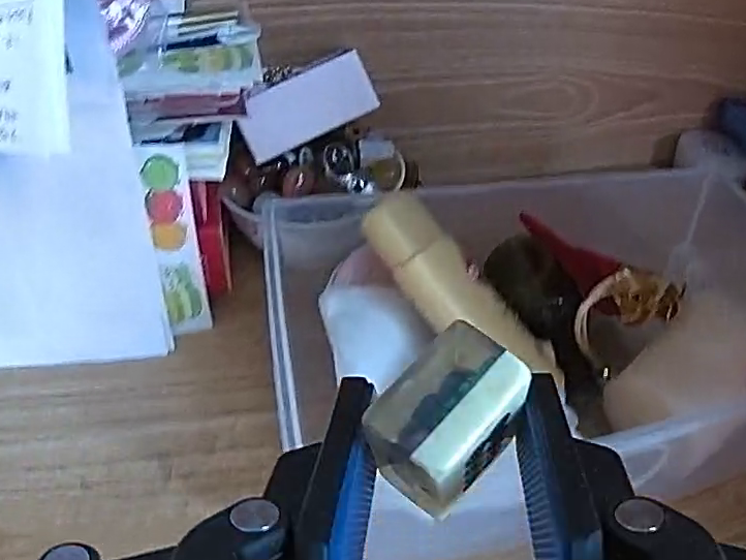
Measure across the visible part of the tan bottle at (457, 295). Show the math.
Actual size ≈ 2.5 cm
Endpoints: (427, 323), (476, 279)
Size in pixels = √((476 - 427)² + (323 - 279)²) = 66 px
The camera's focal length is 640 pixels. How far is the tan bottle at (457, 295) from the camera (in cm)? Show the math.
Distance from the camera = focal length × actual size / size in pixels = 640 × 2.5 / 66 = 24.2 cm
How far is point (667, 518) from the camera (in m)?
0.07
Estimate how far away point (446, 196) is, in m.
0.31
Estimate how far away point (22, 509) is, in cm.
21.2
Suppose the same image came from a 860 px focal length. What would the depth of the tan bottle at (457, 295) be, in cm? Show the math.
Distance from the camera = focal length × actual size / size in pixels = 860 × 2.5 / 66 = 32.6 cm
